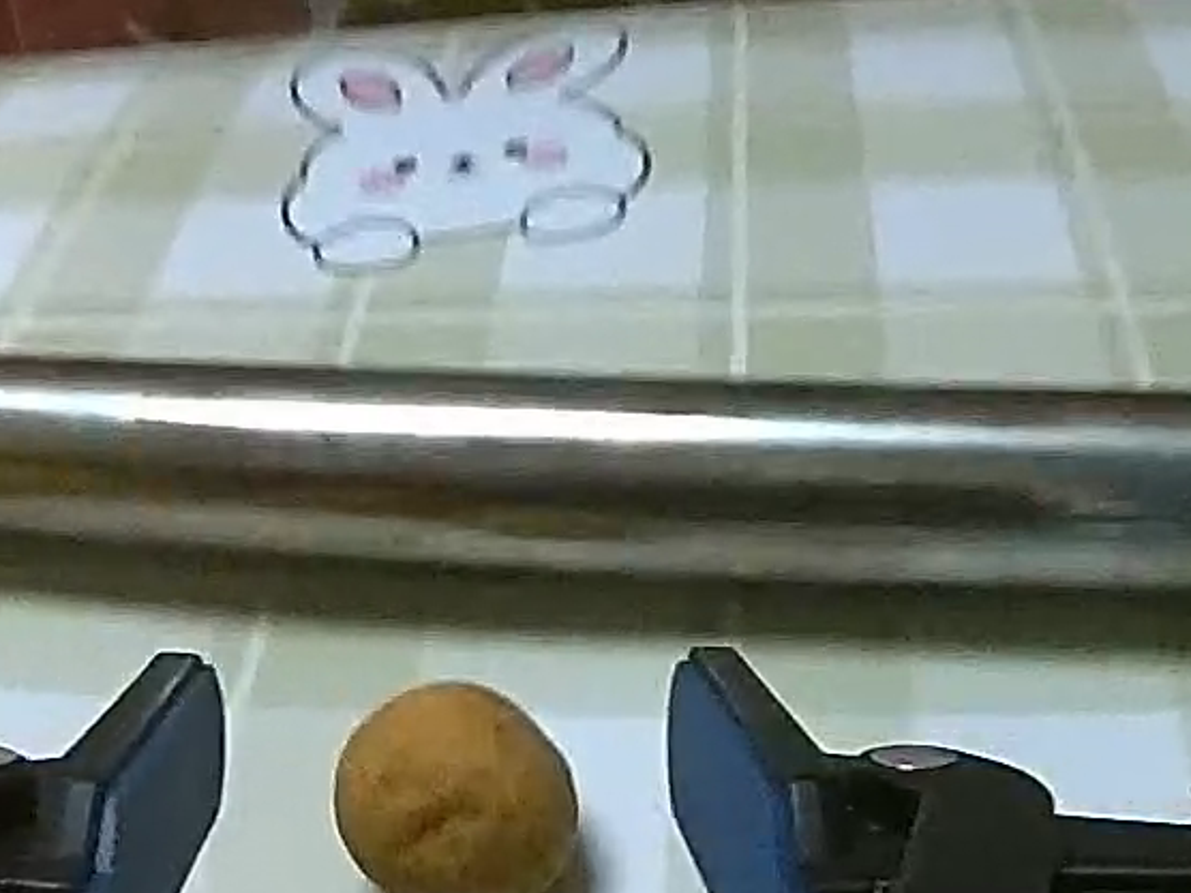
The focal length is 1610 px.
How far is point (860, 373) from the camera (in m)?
0.252
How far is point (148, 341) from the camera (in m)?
0.286
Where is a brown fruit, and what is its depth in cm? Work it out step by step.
Location: (453, 799)
Opposite edges: (335, 798), (575, 798)
Size in pixels = 575 - 335 = 240 px
Physical size: about 2.8 cm
Distance = focal length * physical size / size in pixels = 1610 * 2.8 / 240 = 18.8 cm
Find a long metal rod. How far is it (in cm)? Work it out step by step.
Location: (453, 472)
Opposite edges: (513, 569), (519, 378)
Size in pixels = sqrt((519 - 513)^2 + (569 - 378)^2) = 191 px
Physical size: about 2.6 cm
Distance = focal length * physical size / size in pixels = 1610 * 2.6 / 191 = 21.9 cm
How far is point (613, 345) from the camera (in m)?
0.267
